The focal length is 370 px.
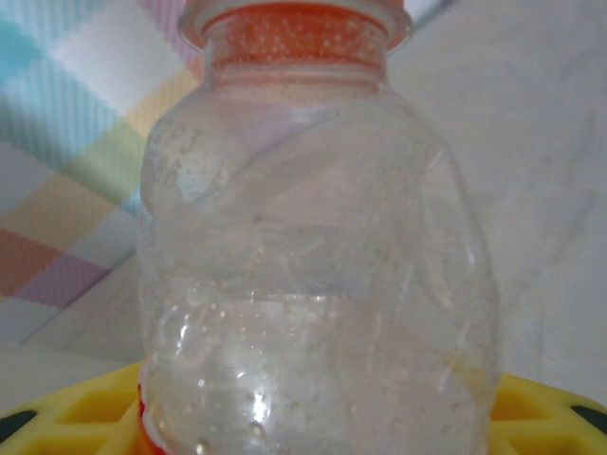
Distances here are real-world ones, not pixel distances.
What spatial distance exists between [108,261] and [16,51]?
291 millimetres

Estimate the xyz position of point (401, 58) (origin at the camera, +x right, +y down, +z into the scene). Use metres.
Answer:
(0.144, -0.236, 0.513)

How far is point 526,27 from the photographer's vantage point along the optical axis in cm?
47.0

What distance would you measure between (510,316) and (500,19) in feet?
1.278

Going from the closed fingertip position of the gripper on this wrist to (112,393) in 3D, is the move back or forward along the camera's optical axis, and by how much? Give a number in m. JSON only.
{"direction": "back", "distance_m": 0.025}

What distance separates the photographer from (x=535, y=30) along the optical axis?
0.464 metres

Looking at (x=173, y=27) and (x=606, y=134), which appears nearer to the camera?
(x=173, y=27)

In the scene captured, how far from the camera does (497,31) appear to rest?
0.481 metres

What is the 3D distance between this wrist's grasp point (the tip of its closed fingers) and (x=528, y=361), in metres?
0.335

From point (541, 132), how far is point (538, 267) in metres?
0.159

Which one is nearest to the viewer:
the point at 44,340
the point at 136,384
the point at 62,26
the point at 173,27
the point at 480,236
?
the point at 136,384

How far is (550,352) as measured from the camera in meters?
0.336

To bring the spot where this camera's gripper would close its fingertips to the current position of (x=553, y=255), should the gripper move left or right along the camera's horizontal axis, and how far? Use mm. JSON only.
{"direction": "right", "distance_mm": 252}

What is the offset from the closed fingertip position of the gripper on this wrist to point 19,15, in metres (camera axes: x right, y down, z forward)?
(-0.216, -0.200, 0.192)

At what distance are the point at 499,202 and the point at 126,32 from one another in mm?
407

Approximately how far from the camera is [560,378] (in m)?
0.326

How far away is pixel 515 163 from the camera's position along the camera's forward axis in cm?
41.0

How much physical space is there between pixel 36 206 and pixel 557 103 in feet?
1.942

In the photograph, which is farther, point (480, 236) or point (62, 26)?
point (480, 236)

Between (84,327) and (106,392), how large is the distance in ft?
1.698

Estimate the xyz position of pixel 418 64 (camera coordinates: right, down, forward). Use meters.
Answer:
(0.163, -0.221, 0.499)

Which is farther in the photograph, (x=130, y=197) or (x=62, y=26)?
(x=130, y=197)

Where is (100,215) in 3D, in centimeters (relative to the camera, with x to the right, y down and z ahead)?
(-24.5, -1.6, 45.7)

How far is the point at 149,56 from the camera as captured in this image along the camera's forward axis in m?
0.360

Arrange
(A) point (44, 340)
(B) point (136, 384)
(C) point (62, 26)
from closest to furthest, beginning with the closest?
(B) point (136, 384) < (C) point (62, 26) < (A) point (44, 340)

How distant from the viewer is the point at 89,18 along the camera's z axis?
311 mm

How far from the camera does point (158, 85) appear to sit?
386 mm
